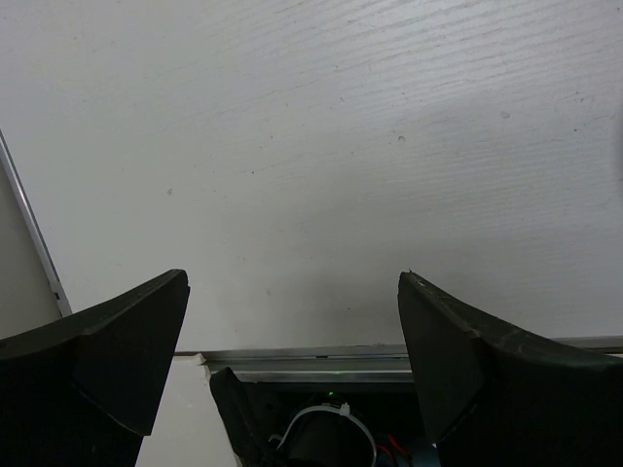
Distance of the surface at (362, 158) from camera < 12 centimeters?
Nope.
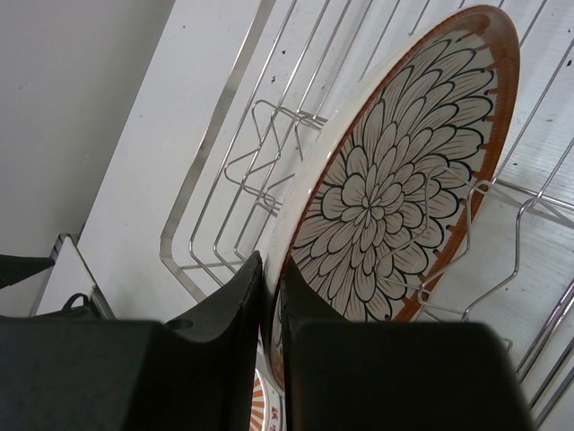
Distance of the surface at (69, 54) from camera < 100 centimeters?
Yep.
